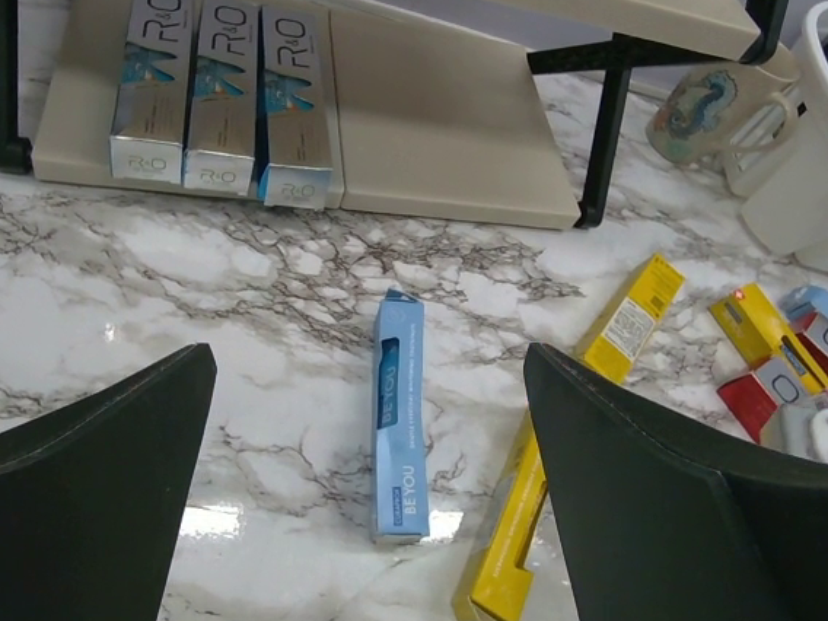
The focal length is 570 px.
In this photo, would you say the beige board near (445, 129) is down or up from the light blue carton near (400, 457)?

up

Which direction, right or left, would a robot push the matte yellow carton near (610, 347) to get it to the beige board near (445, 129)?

left

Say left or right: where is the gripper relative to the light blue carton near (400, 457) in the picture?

left

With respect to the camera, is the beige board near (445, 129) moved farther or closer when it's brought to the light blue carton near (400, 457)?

closer

